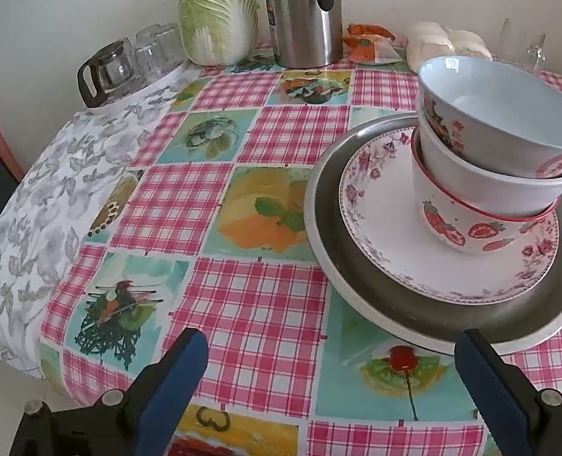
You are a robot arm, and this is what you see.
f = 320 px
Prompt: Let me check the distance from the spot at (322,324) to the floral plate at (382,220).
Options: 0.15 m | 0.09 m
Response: 0.09 m

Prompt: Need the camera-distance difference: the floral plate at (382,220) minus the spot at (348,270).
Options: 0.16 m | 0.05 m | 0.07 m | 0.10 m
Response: 0.05 m

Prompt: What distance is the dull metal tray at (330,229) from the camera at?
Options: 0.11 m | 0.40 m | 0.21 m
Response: 0.21 m

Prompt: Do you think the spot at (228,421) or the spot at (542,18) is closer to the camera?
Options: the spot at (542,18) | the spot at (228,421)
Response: the spot at (228,421)

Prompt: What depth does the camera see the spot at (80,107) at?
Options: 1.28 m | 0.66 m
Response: 0.66 m

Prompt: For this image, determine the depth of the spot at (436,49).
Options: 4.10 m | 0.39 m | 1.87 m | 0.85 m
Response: 0.39 m

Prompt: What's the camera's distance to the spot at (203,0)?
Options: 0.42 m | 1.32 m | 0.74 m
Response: 0.42 m

